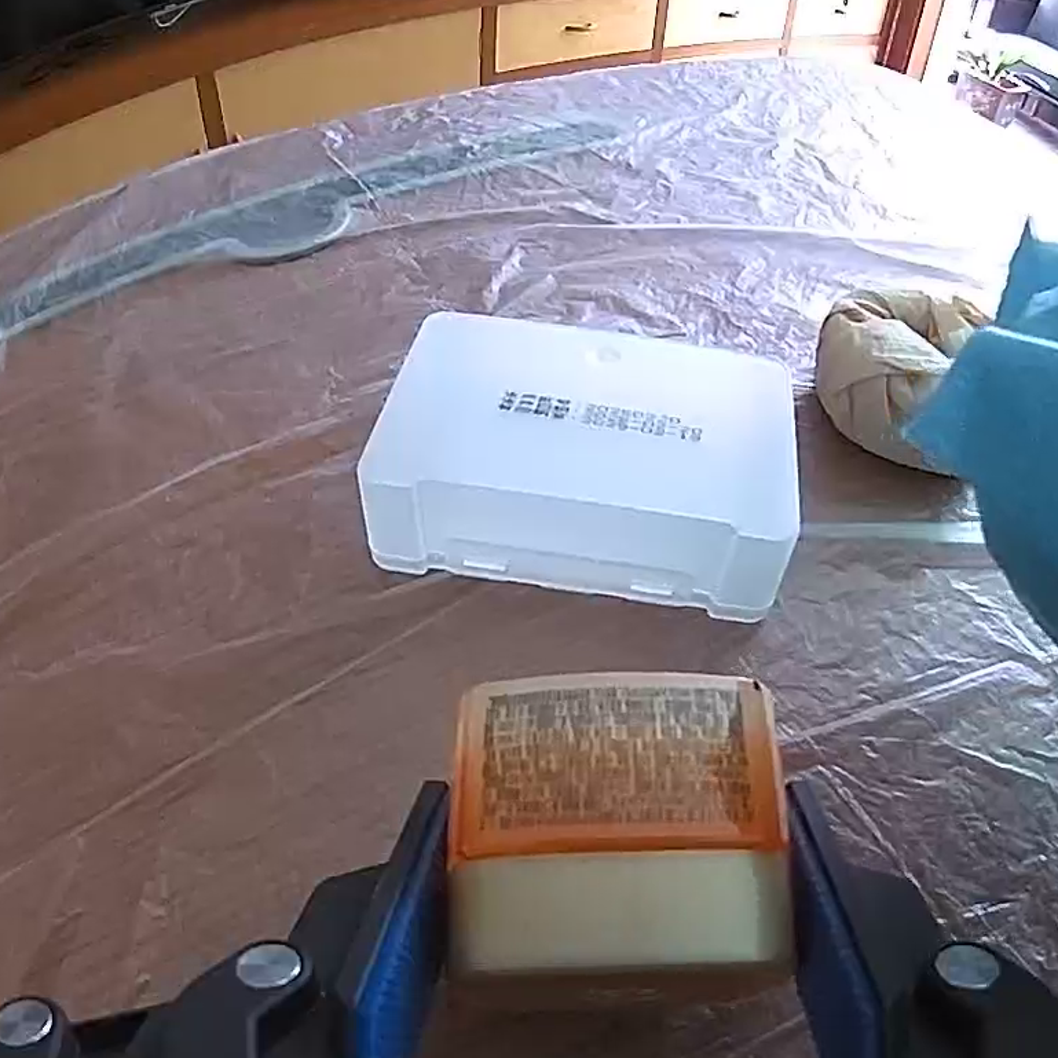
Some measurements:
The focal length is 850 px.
Question: Suppose a depth sensor's output is colored so far things are bright and near things are dark. Which of the beige wad at pixel (888, 370) or the orange printed lid at pixel (617, 795) shows up darker?
Answer: The orange printed lid

Question: If one person said the orange printed lid at pixel (617, 795) is left of the beige wad at pixel (888, 370) and another said the beige wad at pixel (888, 370) is left of the orange printed lid at pixel (617, 795), which claim would be right, the second claim or the first claim?
Answer: The first claim

Question: If the image were rotated 180 degrees, which side of the orange printed lid at pixel (617, 795) would the beige wad at pixel (888, 370) be on, left or right?
Answer: Left

Question: For a time-of-flight sensor at the lens, would the orange printed lid at pixel (617, 795) or the beige wad at pixel (888, 370) return its echo earlier? Answer the orange printed lid at pixel (617, 795) or the beige wad at pixel (888, 370).
Answer: The orange printed lid

